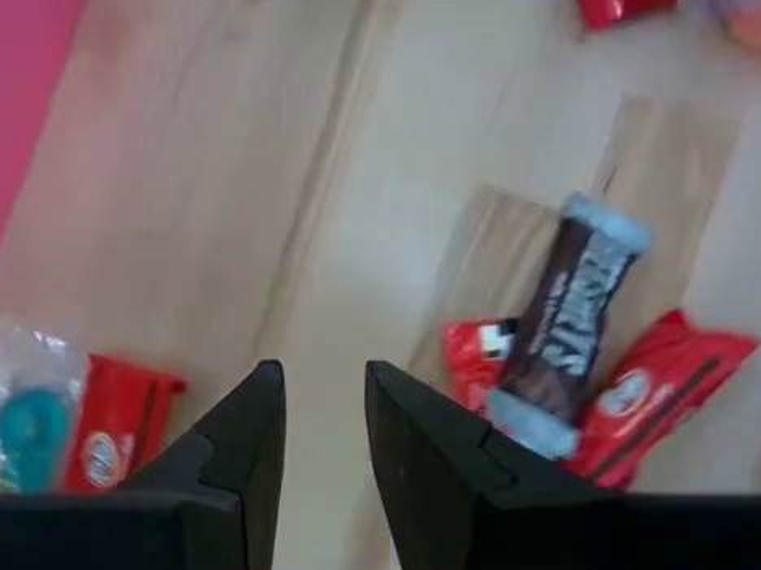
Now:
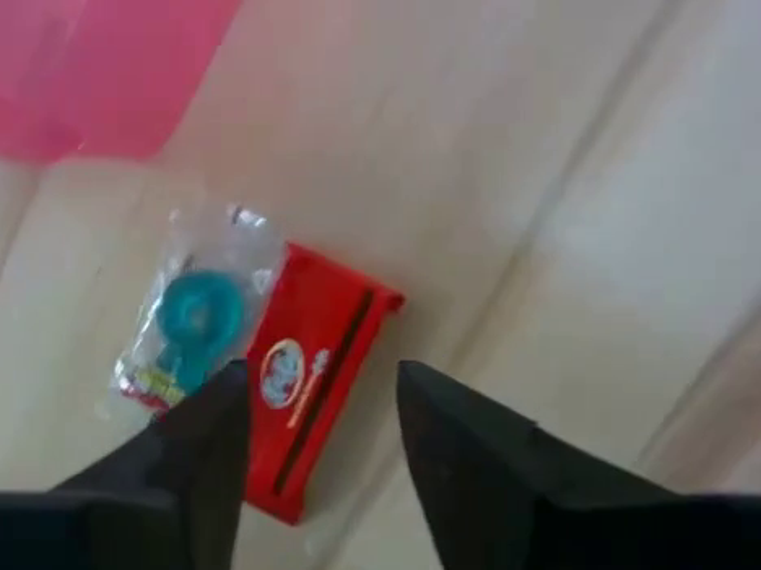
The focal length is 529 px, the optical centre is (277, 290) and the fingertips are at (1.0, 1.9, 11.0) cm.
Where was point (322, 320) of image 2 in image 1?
[123, 412]
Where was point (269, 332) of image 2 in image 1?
[85, 428]
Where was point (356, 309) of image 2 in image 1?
[147, 399]
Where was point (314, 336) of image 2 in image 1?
[119, 426]
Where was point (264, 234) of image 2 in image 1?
[69, 351]
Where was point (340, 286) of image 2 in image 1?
[133, 383]
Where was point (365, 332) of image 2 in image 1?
[157, 416]
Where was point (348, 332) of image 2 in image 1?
[144, 418]
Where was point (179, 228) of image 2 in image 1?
[0, 358]
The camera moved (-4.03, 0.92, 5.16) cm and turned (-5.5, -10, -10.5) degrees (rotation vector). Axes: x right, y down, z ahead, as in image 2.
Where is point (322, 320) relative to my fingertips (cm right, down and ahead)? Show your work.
Match in image 1: (123, 412)
Lens distortion: small
Corrected for the turn = (123, 412) rotated by (5.5, 10, 10.5) degrees = (206, 336)
Shift in x = 206 - 322 = -116 px
Pixels from centre = 206 - 277 = -71 px
Depth = (focal length · move right - pixels from centre · move ahead) / shift = (529 · (-4.03) - (-71) · 5.16) / (-116) = (-2131.87 - (-366.36)) / (-116) = -1765.51 / (-116) = 15.2 cm
Right of the camera = (x - centre x) · depth / focal length = (322 - 277) · 15.2 / 529 = 1.3 cm
Down from the camera = (y - centre y) · depth / focal length = (320 - 290) · 15.2 / 529 = 0.9 cm
Offset = (right, down, depth) - fingertips = (1.3, 0.9, 15.2) - (1.0, 1.9, 11.0) = (0.3, -1.0, 4.2) cm
Between the fingers? no
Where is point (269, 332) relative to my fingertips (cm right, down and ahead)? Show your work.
Match in image 1: (85, 428)
Lens distortion: small
Corrected for the turn = (85, 428) rotated by (5.5, 10, 10.5) degrees = (170, 343)
Shift in x = 170 - 269 = -99 px
Pixels from centre = 170 - 277 = -107 px
Depth = (focal length · move right - pixels from centre · move ahead) / shift = (529 · (-4.03) - (-107) · 5.16) / (-99) = (-2131.87 - (-552.12)) / (-99) = -1579.75 / (-99) = 16.0 cm
Right of the camera = (x - centre x) · depth / focal length = (269 - 277) · 16.0 / 529 = -0.2 cm
Down from the camera = (y - centre y) · depth / focal length = (332 - 290) · 16.0 / 529 = 1.3 cm
Offset = (right, down, depth) - fingertips = (-0.2, 1.3, 16.0) - (1.0, 1.9, 11.0) = (-1.2, -0.6, 5.0) cm
Between the fingers? no
